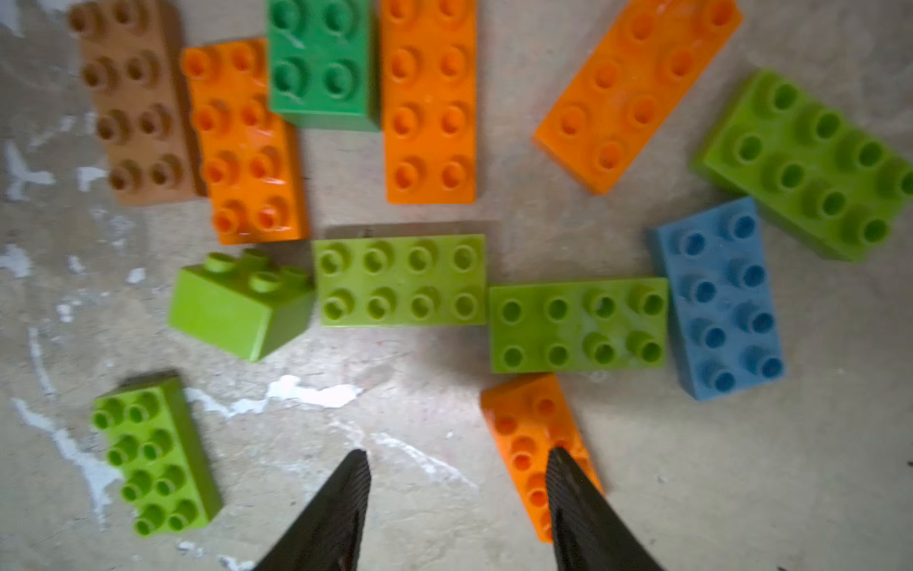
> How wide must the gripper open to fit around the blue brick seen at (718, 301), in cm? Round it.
roughly 3 cm
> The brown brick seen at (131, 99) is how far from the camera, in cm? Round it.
roughly 12 cm
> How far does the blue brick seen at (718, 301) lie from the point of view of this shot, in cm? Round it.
roughly 11 cm
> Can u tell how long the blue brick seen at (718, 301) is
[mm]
roughly 61 mm
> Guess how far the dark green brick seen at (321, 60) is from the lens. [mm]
roughly 100 mm
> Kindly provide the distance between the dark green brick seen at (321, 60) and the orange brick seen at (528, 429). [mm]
roughly 139 mm
